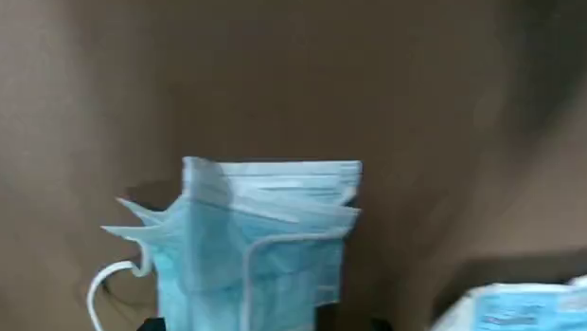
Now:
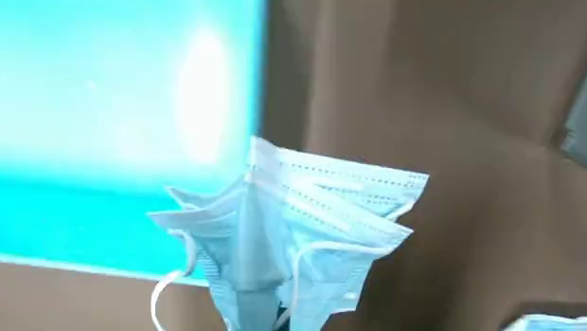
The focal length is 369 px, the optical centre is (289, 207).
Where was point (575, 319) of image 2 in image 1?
[566, 283]
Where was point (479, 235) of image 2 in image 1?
[348, 128]
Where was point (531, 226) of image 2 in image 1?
[461, 89]
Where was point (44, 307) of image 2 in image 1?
out of view
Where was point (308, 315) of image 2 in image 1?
moved
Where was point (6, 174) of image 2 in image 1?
out of view
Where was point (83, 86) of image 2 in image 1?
out of view
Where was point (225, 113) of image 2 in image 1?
out of view
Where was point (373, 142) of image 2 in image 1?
out of view
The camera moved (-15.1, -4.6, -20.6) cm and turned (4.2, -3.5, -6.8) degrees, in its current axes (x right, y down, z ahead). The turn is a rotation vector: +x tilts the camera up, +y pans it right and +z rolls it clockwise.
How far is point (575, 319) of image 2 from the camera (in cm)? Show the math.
In image 1: (566, 283)
Lens distortion: small
Corrected for the turn = (566, 283) rotated by (-4.2, 3.5, 6.8) degrees = (596, 353)
Disparity in y = 353 - 319 = 34 px
Pixels from centre = 353 - 207 = 146 px
Depth = (focal length * move down - pixels from centre * move ahead) / disparity = (369 * (-4.6) - 146 * (-20.6)) / 34 = (-1697.4 - (-3007.6)) / 34 = 1310.2 / 34 = 38.5 cm
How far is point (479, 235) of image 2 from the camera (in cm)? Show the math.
In image 1: (348, 128)
Lens distortion: small
Corrected for the turn = (348, 128) rotated by (-4.2, 3.5, 6.8) degrees = (378, 164)
Disparity in x = 378 - 479 = -101 px
Pixels from centre = 378 - 289 = 89 px
Depth = (focal length * move right - pixels from centre * move ahead) / disparity = (369 * (-15.1) - 89 * (-20.6)) / (-101) = (-5571.9 - (-1833.4)) / (-101) = -3738.5 / (-101) = 37.0 cm
